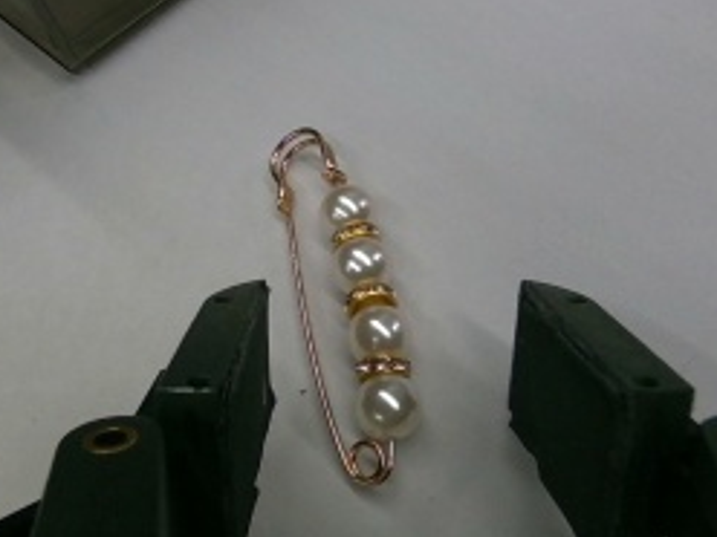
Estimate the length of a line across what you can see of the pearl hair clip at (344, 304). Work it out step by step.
Physical span ≈ 2.0 cm
Opposite edges: (298, 315), (394, 293)
Apparent span = √((394 - 298)² + (315 - 293)²) = 98 px
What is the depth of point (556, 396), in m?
0.081
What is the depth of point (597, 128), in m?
0.139
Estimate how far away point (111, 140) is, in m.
0.150
